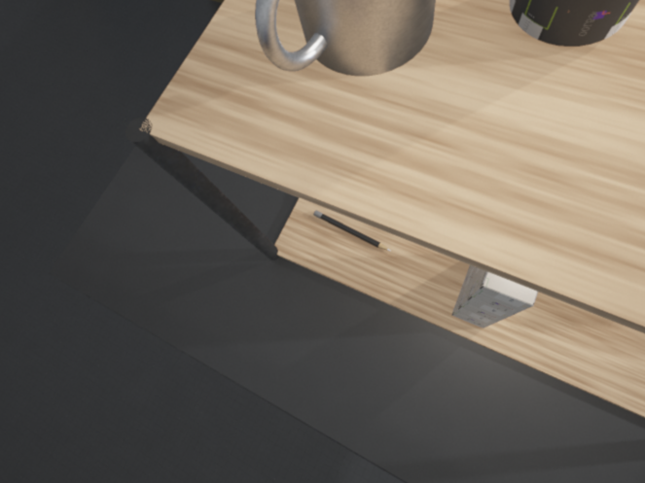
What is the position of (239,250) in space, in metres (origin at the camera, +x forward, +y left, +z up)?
(0.547, 0.112, -0.012)

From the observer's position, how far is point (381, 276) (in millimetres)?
491

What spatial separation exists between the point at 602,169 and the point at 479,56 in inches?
3.74

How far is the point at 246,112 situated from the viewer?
24.8 cm

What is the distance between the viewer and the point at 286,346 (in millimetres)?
497

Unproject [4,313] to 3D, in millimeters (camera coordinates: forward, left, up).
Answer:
(1346, 1033, -234)

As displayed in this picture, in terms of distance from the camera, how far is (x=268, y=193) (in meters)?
0.565

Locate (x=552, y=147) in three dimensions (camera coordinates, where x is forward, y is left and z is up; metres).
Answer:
(0.206, -0.123, 0.050)

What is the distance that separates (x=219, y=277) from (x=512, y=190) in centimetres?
41.9

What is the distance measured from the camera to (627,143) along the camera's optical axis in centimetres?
20.0

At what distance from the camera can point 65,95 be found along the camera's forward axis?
159.7 centimetres

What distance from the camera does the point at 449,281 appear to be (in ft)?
1.557

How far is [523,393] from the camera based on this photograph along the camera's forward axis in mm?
435

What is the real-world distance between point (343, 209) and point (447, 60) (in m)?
0.112

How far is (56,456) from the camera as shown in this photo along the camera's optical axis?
3.854 feet

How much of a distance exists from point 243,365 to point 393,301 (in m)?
0.201

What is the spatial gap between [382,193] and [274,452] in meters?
1.050
